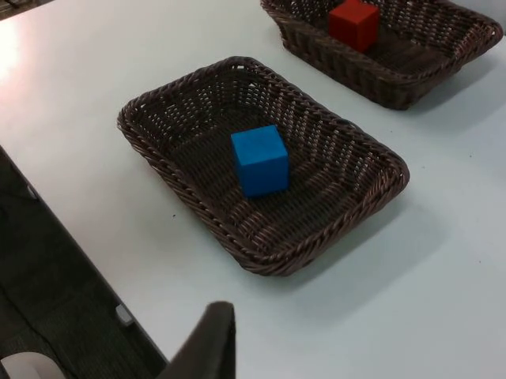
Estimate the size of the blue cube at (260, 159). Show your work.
Physical span ≈ 6.9 cm
Edge pixels: (254, 128), (268, 192)
Span in pixels = √((268 − 254)² + (192 − 128)²) = 66 px
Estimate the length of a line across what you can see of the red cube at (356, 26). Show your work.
Physical span ≈ 6.6 cm
Edge pixels: (329, 26), (378, 26)
Span in pixels = 378 − 329 = 49 px
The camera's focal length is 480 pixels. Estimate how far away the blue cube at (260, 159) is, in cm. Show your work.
Distance = focal length × physical span ÷ span in pixels = 480 × 6.9 ÷ 66 = 50.2 cm
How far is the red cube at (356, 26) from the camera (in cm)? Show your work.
Distance = focal length × physical span ÷ span in pixels = 480 × 6.6 ÷ 49 = 64.7 cm
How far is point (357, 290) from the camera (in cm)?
44.1
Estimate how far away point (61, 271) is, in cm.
139.8
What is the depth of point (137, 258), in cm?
48.0
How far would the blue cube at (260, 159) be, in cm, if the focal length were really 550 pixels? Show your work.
Distance = focal length × physical span ÷ span in pixels = 550 × 6.9 ÷ 66 = 57.5 cm
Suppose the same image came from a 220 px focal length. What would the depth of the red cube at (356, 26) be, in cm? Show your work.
Distance = focal length × physical span ÷ span in pixels = 220 × 6.6 ÷ 49 = 29.6 cm
